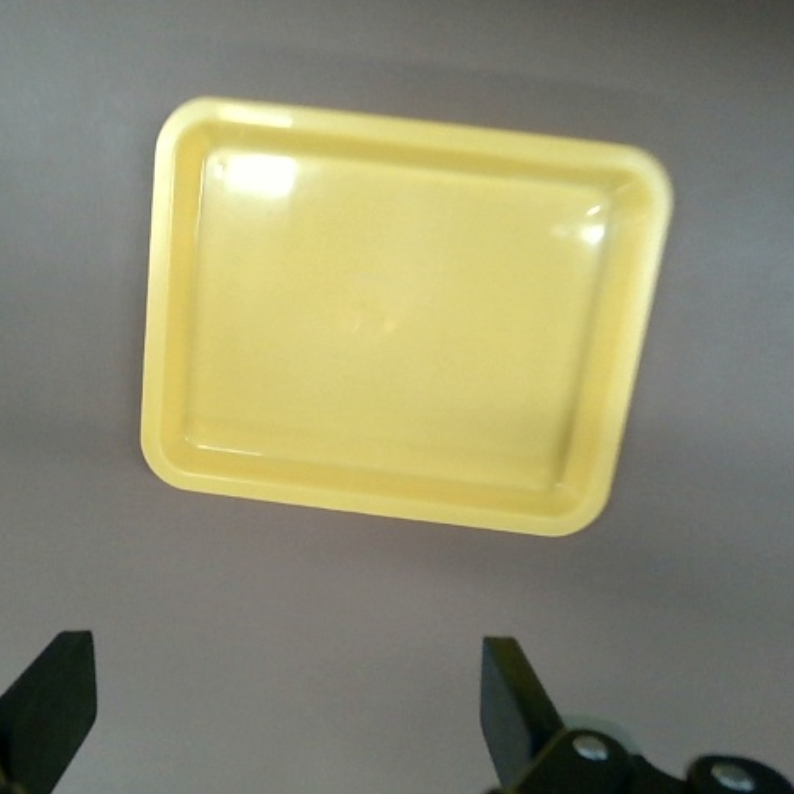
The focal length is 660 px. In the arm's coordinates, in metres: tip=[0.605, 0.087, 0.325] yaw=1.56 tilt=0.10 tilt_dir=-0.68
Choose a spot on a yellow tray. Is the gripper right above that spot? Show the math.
Yellow tray: pixel (402, 325)
Going straight down, the gripper lands at: (345, 406)
Error right in the image: about 0.041 m
Error up in the image: about 0.059 m
Image right, in the arm's axes = (cos(yaw), sin(yaw)) = (cos(1.56), sin(1.56)) = (0.011, 1.000)
Image up, in the arm's axes = (-sin(yaw), cos(yaw)) = (-1.000, 0.011)
Move = error right * image right + error up * image up = 0.041 * (0.011, 1.000) + 0.059 * (-1.000, 0.011) = (-0.059, 0.042) m
New position = tip + move = (0.605, 0.087) + (-0.059, 0.042) = (0.546, 0.129) m
Length of the move = sqrt((-0.059)^2 + 0.042^2) = 0.072 m
Lined up (within 0.02 m)? 0.072 >= 0.02, so no
